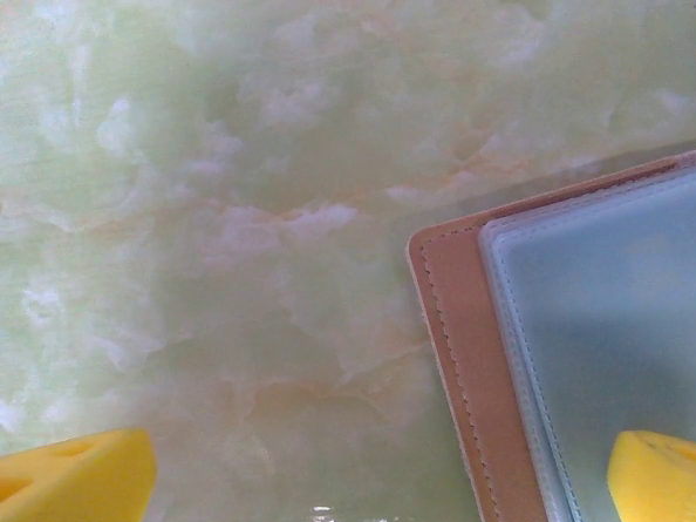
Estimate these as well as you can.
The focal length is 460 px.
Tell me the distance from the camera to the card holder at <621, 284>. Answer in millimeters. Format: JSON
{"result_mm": 95}
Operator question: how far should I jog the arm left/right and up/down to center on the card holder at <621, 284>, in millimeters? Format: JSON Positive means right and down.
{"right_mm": 50, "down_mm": -25}
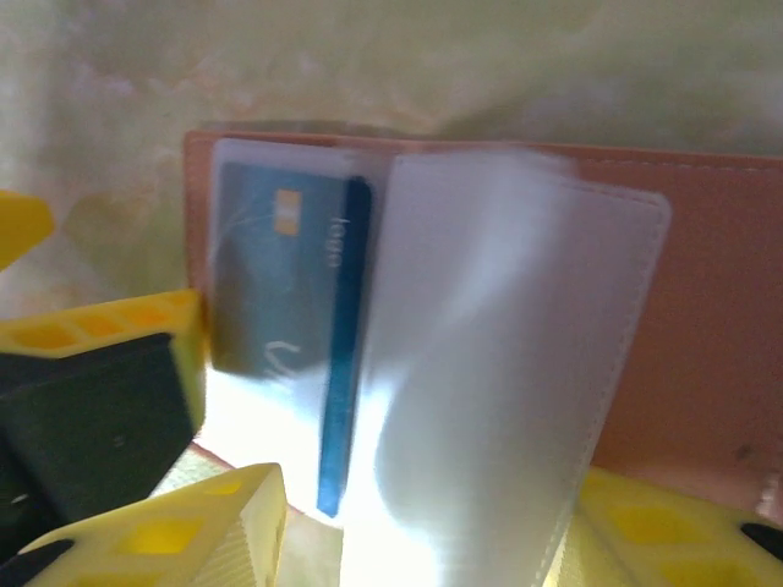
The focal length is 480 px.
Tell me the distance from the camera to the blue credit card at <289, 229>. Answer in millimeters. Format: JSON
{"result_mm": 120}
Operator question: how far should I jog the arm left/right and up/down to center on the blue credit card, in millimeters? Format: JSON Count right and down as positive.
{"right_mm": -28, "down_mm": -37}
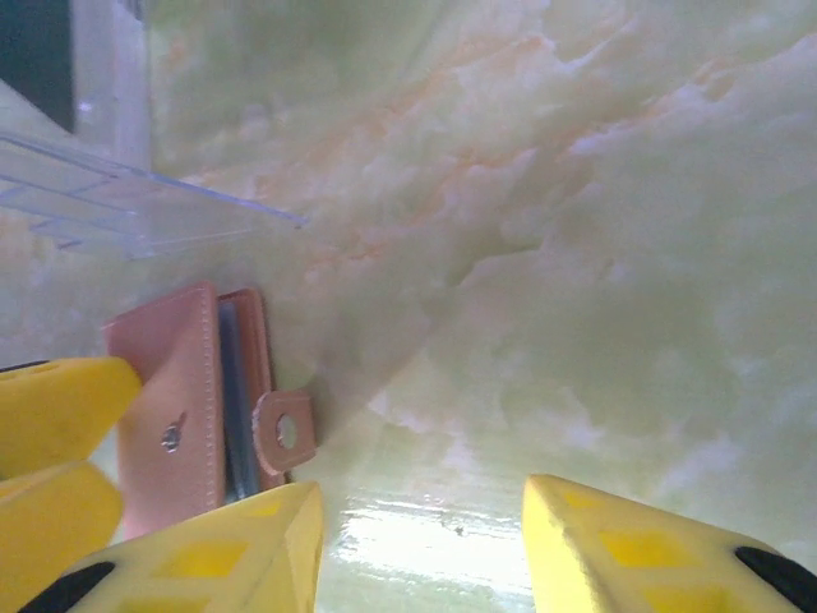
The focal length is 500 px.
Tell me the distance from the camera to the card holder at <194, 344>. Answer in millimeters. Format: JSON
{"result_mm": 175}
